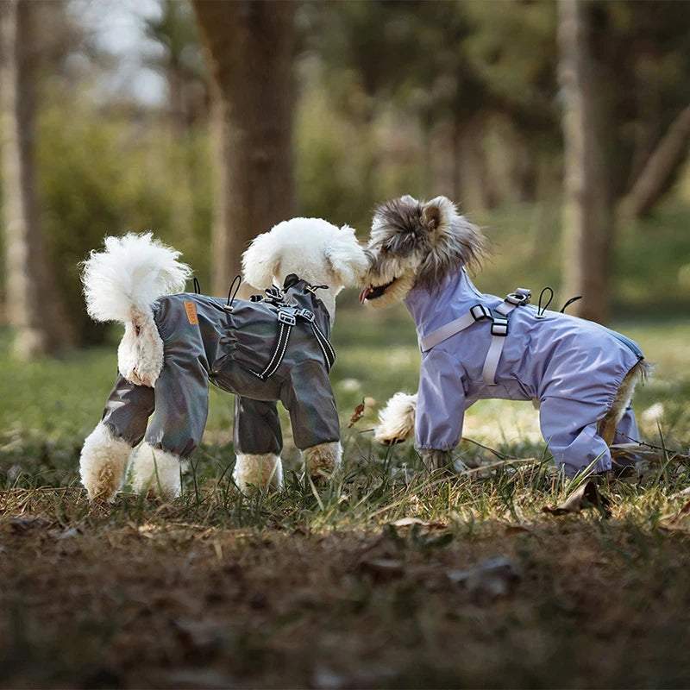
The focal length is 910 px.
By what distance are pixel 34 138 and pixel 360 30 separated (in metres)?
14.5

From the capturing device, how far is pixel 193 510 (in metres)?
3.33

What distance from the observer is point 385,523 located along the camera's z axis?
3.06m

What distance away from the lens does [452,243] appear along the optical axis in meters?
3.99

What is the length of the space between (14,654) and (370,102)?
82.3 ft

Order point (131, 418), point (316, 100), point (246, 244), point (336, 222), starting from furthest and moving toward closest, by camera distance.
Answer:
point (316, 100) > point (336, 222) > point (246, 244) > point (131, 418)

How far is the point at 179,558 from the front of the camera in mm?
2719

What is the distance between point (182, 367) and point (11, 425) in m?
3.16

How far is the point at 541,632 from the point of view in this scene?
209 cm

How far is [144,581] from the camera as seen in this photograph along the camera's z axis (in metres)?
2.50

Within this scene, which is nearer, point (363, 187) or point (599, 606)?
point (599, 606)

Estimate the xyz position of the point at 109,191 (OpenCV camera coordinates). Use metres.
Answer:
(-3.56, -2.33, 13.74)

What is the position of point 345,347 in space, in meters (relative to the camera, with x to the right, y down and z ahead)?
(0.01, 0.03, 13.33)

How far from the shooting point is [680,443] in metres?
4.62

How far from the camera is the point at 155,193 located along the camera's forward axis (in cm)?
1447

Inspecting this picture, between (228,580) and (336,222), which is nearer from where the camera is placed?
(228,580)

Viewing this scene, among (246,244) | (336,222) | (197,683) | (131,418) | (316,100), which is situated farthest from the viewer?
(316,100)

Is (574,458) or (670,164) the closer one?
(574,458)

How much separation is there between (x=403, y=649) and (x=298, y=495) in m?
1.56

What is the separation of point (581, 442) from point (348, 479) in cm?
95

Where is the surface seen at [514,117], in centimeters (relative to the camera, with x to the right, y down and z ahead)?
(460, -617, 2467)

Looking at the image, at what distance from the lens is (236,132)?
7633 millimetres

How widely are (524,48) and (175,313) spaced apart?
19.3 metres
